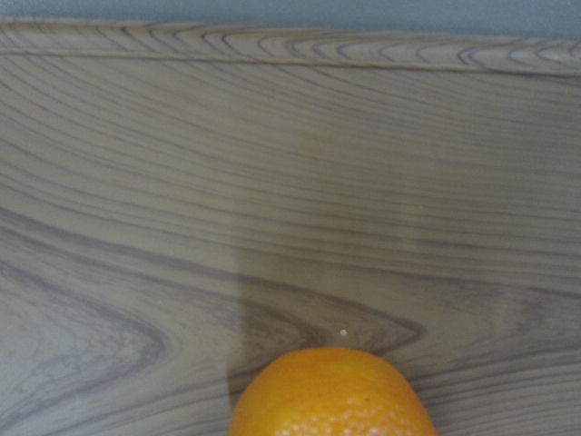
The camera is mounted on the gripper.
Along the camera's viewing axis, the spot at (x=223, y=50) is 14.2 cm out.
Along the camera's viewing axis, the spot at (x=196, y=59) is 14.3 cm out.
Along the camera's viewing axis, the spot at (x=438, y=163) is 15.0 cm out.
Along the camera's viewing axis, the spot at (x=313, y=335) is 15.8 cm out.
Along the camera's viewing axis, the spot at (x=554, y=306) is 15.7 cm out.
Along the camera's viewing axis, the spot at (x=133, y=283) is 15.2 cm out.
